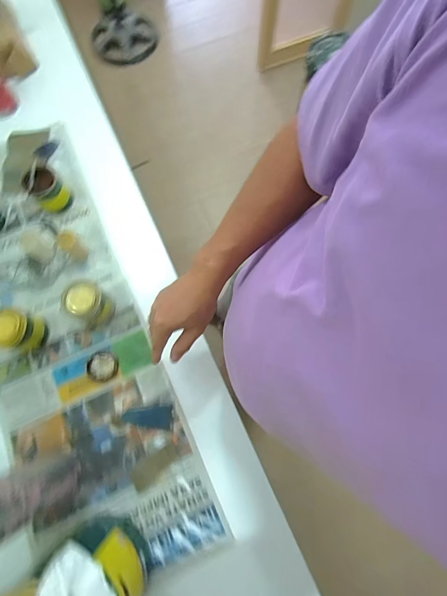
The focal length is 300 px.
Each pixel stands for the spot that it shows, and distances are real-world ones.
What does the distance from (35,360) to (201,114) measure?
1.663 metres

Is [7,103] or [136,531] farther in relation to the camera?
[7,103]

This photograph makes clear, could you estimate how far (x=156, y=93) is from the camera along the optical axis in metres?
1.683

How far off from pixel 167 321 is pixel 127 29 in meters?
2.076

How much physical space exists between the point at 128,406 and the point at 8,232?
17.70 inches

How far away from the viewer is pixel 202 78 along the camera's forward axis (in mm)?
1792

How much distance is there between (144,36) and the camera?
1.725 meters

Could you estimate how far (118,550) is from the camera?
42.6 cm

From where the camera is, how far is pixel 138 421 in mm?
557

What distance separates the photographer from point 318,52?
1374 mm

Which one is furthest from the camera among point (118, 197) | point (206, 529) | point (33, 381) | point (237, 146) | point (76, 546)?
point (237, 146)

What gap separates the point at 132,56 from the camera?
5.511 ft

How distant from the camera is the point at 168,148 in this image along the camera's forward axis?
1592 millimetres

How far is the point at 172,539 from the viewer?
504mm

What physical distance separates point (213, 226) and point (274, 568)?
130.1 cm

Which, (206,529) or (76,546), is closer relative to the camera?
(76,546)

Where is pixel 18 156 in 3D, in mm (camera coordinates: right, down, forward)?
(-479, -331, 702)

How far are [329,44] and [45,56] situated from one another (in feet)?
3.985

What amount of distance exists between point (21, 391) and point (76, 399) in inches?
4.19

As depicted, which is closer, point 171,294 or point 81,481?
point 171,294

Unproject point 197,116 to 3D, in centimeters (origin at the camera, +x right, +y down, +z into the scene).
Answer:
(-15.1, -104.6, 172.7)

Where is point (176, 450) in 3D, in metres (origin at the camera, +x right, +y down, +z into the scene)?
(-0.085, 0.275, 0.542)

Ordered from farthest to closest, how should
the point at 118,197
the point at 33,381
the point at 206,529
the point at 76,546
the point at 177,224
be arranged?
the point at 177,224
the point at 118,197
the point at 33,381
the point at 206,529
the point at 76,546
